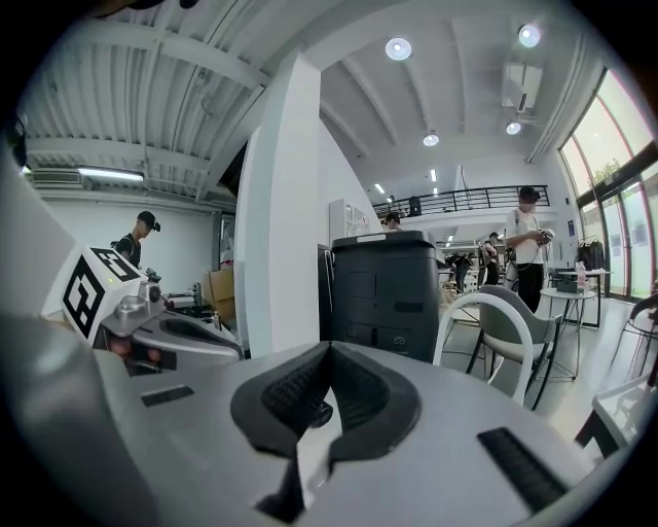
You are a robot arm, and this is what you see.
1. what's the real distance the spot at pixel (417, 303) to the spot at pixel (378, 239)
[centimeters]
31.6 centimeters.
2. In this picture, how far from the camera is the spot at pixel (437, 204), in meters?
4.684 meters.
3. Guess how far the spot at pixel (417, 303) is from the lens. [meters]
0.591 meters.
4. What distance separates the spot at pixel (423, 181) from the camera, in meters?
4.957 meters.
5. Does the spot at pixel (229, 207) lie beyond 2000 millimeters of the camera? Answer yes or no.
Yes.
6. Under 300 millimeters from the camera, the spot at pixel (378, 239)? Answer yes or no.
No.
